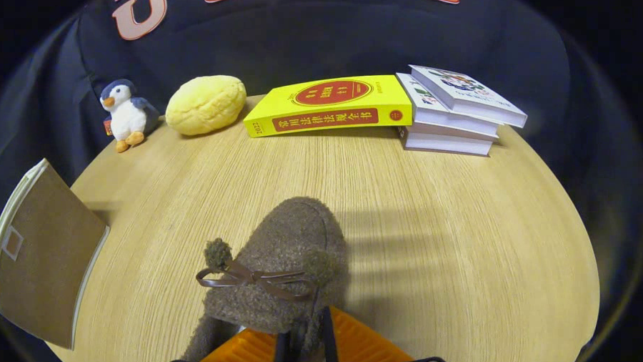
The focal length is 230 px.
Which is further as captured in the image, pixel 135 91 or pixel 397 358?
pixel 135 91

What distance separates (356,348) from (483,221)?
0.23 m

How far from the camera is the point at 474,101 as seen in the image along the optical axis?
0.27 m

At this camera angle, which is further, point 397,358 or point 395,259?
point 395,259

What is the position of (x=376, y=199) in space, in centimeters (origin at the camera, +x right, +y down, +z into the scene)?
(6.3, 2.3, 26.0)

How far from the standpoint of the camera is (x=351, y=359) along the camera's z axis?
72mm

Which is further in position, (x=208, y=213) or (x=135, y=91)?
(x=135, y=91)

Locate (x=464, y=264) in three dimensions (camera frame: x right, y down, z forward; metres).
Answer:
(0.143, 0.086, 0.185)

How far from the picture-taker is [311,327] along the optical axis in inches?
4.25

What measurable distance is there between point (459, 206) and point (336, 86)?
307 mm

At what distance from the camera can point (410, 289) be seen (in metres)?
0.17

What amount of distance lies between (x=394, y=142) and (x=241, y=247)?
0.27 m

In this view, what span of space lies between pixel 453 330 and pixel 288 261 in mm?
158

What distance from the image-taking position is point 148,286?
0.18 m

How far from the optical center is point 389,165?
301 mm

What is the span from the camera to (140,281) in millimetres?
189

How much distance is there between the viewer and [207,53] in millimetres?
542
